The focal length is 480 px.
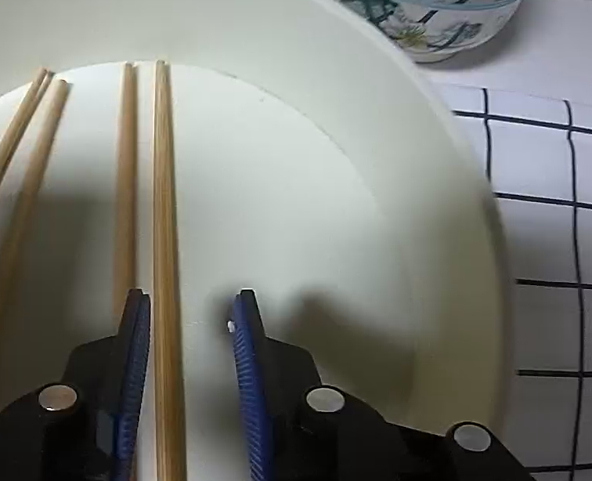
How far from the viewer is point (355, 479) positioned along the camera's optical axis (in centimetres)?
6.7

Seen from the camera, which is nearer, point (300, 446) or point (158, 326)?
point (300, 446)

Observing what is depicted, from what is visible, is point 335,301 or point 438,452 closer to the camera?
point 438,452

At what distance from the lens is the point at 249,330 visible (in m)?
0.109

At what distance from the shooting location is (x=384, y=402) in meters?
0.154

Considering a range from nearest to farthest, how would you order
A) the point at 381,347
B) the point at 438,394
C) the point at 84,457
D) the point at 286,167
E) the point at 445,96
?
the point at 84,457 → the point at 438,394 → the point at 381,347 → the point at 286,167 → the point at 445,96

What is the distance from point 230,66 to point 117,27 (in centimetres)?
5.7

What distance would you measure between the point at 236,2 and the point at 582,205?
0.184 m

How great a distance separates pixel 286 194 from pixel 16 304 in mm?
116

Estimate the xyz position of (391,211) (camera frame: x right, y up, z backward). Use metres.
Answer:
(0.035, 0.010, -0.172)

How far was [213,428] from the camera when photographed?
0.495ft

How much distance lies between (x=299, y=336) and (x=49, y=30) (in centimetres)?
17.9

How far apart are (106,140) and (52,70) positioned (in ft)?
0.191

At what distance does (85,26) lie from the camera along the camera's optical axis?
194mm

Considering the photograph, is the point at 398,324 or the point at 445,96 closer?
the point at 398,324

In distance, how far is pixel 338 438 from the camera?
7.5 cm

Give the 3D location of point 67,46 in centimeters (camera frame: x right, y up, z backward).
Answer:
(-10.8, 9.4, -20.1)

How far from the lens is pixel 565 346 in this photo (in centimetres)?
18.2

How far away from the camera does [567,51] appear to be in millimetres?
257

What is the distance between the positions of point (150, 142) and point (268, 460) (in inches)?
6.11

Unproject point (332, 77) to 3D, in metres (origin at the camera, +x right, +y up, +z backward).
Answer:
(0.015, 0.058, -0.169)

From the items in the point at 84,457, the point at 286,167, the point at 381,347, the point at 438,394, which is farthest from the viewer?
the point at 286,167

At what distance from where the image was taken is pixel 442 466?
0.074 metres
